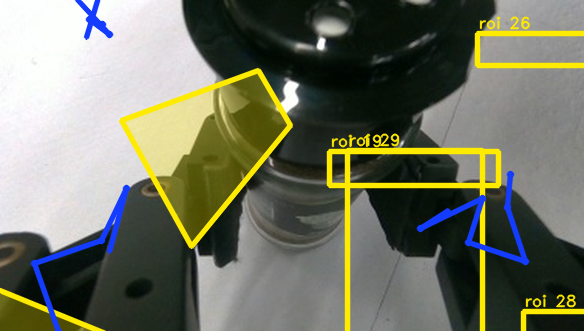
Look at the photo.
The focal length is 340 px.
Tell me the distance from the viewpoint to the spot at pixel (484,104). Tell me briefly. Roughly 16.2cm from the viewpoint.
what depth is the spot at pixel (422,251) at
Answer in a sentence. I'd say 7.3cm.
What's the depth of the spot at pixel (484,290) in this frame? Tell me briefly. 4.8cm.
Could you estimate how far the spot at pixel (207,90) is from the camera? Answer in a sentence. It's about 16.1cm away.
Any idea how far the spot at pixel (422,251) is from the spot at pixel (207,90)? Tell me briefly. Estimated: 12.4cm.
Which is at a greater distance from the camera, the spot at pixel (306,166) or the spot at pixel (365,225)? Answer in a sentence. The spot at pixel (365,225) is more distant.
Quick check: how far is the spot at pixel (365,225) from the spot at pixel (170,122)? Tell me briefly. Somewhere around 9.8cm.
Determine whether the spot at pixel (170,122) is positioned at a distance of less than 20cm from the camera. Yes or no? yes
